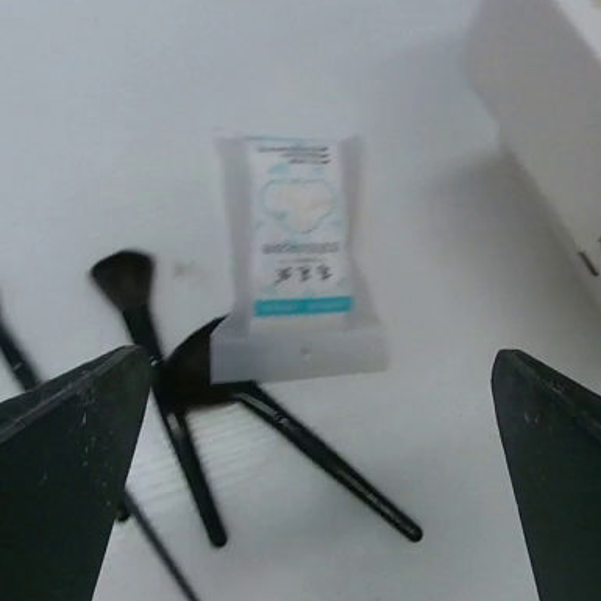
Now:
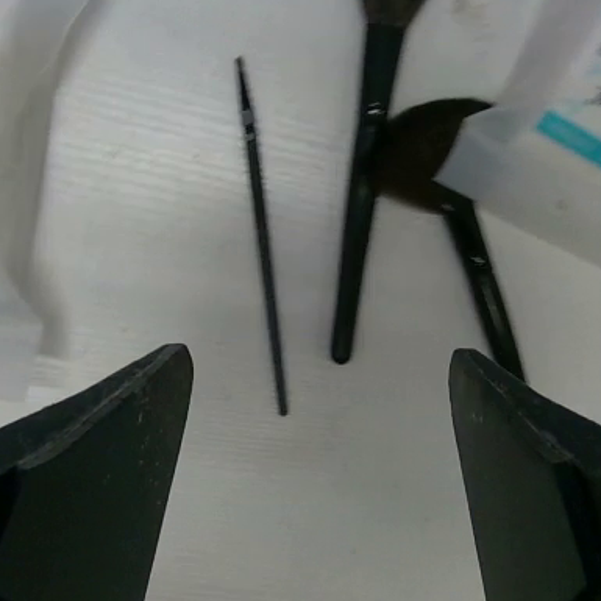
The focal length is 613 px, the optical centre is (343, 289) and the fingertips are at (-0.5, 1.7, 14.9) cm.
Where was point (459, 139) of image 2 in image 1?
[213, 349]
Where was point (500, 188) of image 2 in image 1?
[261, 363]
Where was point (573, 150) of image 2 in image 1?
[288, 314]
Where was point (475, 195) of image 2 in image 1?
[249, 377]
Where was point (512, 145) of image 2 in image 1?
[250, 333]
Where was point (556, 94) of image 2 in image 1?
[253, 289]
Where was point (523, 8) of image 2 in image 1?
[219, 249]
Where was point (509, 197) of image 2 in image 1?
[271, 365]
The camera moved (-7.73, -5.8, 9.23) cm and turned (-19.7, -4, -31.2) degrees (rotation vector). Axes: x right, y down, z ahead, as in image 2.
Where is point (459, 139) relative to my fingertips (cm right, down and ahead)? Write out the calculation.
In image 1: (213, 349)
Lens distortion: small
With the camera's turn undone = (213, 349) rotated by (19.7, 4, 31.2) degrees = (296, 78)
Parallax in x = 296 - 459 = -163 px
Pixels from centre = 296 - 343 = -47 px
Depth = (focal length * move right - pixels from centre * move ahead) / parallax = (613 * (-7.73) - (-47) * 9.23) / (-163) = (-4738.49 - (-433.81)) / (-163) = -4304.68 / (-163) = 26.4 cm
Right of the camera = (x - centre x) * depth / focal length = (459 - 343) * 26.4 / 613 = 5.0 cm
Down from the camera = (y - centre y) * depth / focal length = (139 - 289) * 26.4 / 613 = -6.5 cm
Offset = (right, down, depth) - fingertips = (5.0, -6.5, 26.4) - (-0.5, 1.7, 14.9) = (5.5, -8.2, 11.5) cm
Between the fingers? no
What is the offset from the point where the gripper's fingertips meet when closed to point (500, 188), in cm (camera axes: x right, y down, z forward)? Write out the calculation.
In image 1: (261, 363)
Lens distortion: small
With the camera's turn undone = (261, 363) rotated by (19.7, 4, 31.2) degrees = (331, 117)
Parallax in x = 331 - 500 = -169 px
Pixels from centre = 331 - 343 = -12 px
Depth = (focal length * move right - pixels from centre * move ahead) / parallax = (613 * (-7.73) - (-12) * 9.23) / (-169) = (-4738.49 - (-110.76)) / (-169) = -4627.73 / (-169) = 27.4 cm
Right of the camera = (x - centre x) * depth / focal length = (500 - 343) * 27.4 / 613 = 7.0 cm
Down from the camera = (y - centre y) * depth / focal length = (188 - 289) * 27.4 / 613 = -4.5 cm
Offset = (right, down, depth) - fingertips = (7.0, -4.5, 27.4) - (-0.5, 1.7, 14.9) = (7.5, -6.2, 12.5) cm
Between the fingers? no
